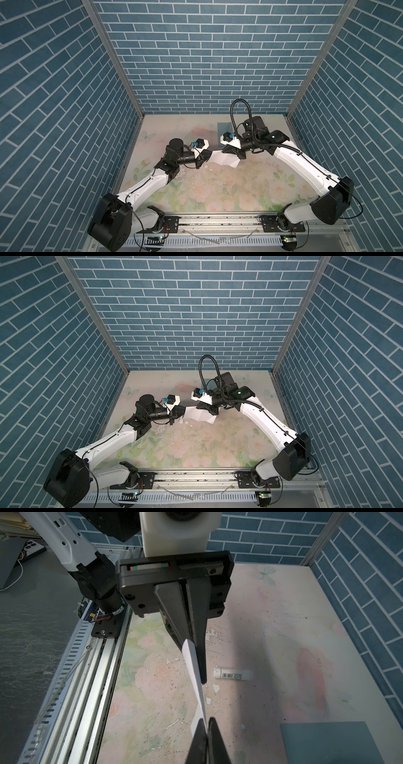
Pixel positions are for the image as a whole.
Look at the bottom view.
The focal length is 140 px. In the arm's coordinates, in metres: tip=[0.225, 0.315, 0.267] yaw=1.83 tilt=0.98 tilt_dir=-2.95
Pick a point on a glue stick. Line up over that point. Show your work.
Glue stick: pixel (233, 674)
Spot straight below the gripper: (192, 728)
Gap right in the picture ~ 0.098 m
Gap up in the picture ~ 0.109 m
Picture right, in the arm's axes = (cos(yaw), sin(yaw)) = (cos(1.83), sin(1.83)) = (-0.256, 0.967)
Picture up, in the arm's axes = (-sin(yaw), cos(yaw)) = (-0.967, -0.256)
Move = gap right * picture right + gap up * picture up = 0.098 * (-0.256, 0.967) + 0.109 * (-0.967, -0.256) = (-0.130, 0.067) m
Goal = tip + move = (0.225, 0.315) + (-0.130, 0.067) = (0.095, 0.382) m
Distance to move = sqrt((-0.130)**2 + 0.067**2) = 0.146 m
Already lined up (within 0.02 m)? 0.146 >= 0.02, so no
